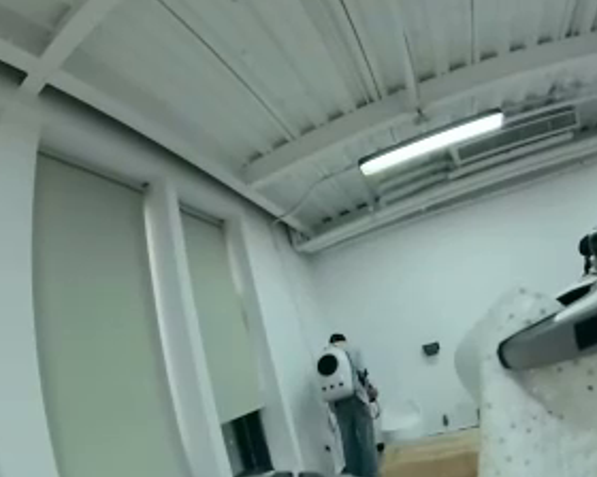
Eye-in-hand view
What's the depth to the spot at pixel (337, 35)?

5.8 feet

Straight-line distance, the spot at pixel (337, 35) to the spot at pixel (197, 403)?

7.1 feet

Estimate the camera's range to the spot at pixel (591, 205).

9.3 feet

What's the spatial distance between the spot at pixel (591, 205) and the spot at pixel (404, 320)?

8.0 feet

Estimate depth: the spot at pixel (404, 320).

10.8 feet

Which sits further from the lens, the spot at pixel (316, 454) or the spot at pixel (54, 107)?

the spot at pixel (316, 454)

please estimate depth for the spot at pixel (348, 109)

7.8 feet

